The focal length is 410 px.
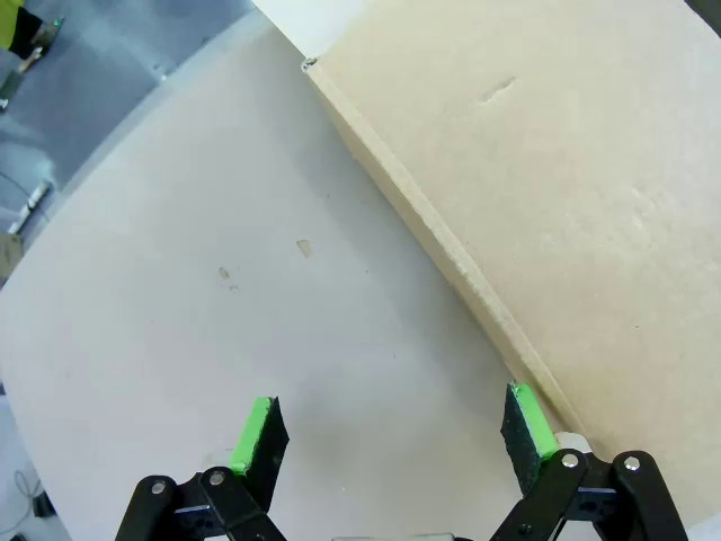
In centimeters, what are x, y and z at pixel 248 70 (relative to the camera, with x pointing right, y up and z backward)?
(-7.7, 15.6, -27.2)

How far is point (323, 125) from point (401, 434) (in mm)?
206

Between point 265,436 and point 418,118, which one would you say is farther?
point 418,118

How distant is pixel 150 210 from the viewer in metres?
0.264

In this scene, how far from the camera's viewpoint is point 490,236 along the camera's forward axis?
156 mm

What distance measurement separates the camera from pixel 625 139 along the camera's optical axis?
0.443ft

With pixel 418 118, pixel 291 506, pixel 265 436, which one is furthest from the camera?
pixel 291 506

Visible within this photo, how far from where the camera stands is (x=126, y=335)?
25.2 cm

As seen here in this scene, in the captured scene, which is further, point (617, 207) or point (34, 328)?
point (34, 328)

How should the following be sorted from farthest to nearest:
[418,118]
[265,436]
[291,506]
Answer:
[291,506] → [418,118] → [265,436]

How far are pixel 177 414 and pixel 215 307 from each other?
0.251 ft

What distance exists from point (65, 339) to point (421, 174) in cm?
27.6

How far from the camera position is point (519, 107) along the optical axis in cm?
15.1

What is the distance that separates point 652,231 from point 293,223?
200 millimetres

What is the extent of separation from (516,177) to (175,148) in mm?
232

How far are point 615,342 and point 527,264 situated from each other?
4.8 centimetres

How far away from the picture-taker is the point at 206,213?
0.260m

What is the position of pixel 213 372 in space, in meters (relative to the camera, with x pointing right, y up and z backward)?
(-0.088, -0.059, -0.245)

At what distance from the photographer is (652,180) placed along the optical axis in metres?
0.131

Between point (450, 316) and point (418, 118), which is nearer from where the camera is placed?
point (418, 118)

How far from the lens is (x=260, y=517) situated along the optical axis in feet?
0.272

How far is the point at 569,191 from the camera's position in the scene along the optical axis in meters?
0.144

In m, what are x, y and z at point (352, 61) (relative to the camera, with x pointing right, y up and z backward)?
(0.000, 0.104, -0.176)
